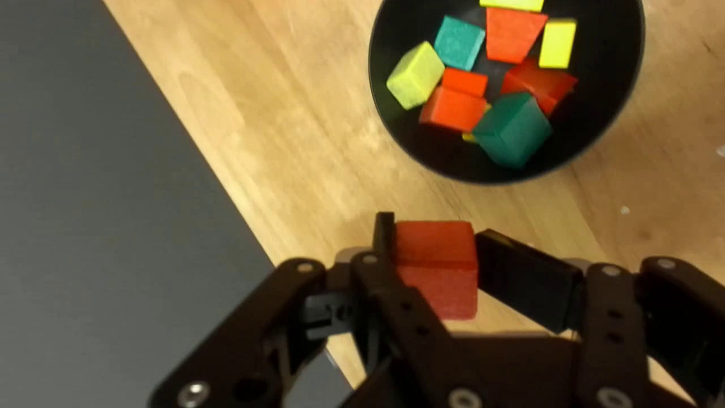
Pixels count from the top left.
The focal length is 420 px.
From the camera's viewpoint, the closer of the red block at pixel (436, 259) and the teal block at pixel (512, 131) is the red block.
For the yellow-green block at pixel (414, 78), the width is 1.7 inches.
